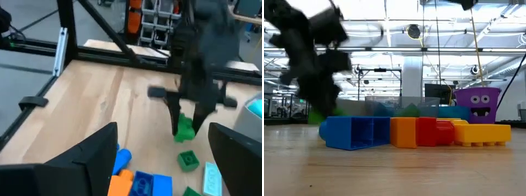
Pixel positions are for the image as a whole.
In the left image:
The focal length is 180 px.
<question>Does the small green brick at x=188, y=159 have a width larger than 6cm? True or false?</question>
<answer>False</answer>
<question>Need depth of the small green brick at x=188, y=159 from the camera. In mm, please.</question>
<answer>The depth is 358mm.</answer>
